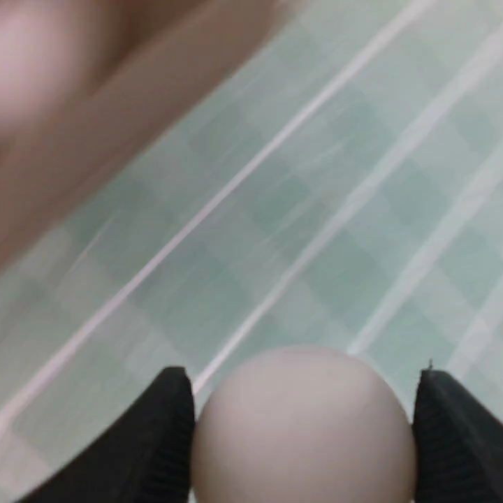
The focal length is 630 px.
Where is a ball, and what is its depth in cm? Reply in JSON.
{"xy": [304, 439], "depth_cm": 9.9}
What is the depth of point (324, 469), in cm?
9.8
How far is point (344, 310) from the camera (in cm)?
22.2
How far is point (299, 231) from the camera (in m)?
0.22
